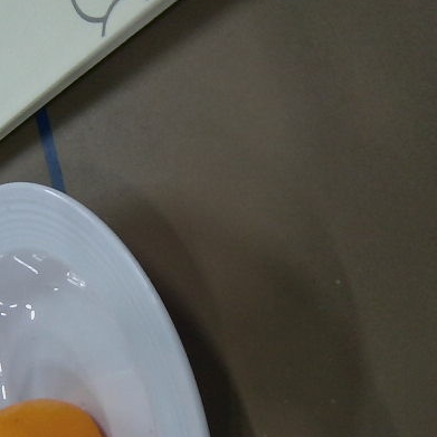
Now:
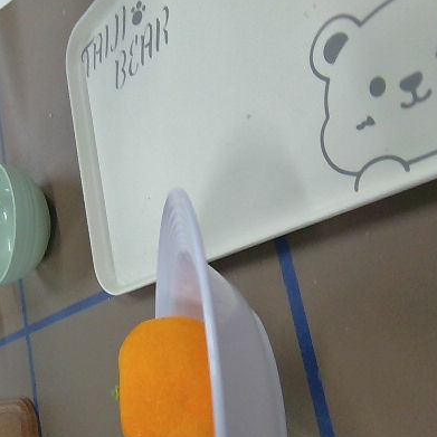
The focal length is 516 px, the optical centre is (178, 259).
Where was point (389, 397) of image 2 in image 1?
hidden
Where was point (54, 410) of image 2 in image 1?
out of view
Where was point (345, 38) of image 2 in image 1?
out of view
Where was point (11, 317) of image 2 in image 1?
out of view
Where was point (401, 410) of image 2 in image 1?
hidden
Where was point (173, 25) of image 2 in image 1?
out of view
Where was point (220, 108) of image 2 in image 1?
out of view
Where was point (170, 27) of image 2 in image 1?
out of view
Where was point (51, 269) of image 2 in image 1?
out of view
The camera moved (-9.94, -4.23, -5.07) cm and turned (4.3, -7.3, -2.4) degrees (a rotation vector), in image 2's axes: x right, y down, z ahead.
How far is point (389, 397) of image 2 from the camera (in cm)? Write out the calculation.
In image 1: hidden, so can't triangulate
Depth by eye ≈ 27.6 cm
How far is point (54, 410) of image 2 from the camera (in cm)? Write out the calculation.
In image 1: out of view, so can't triangulate
Depth by eye ≈ 57.6 cm
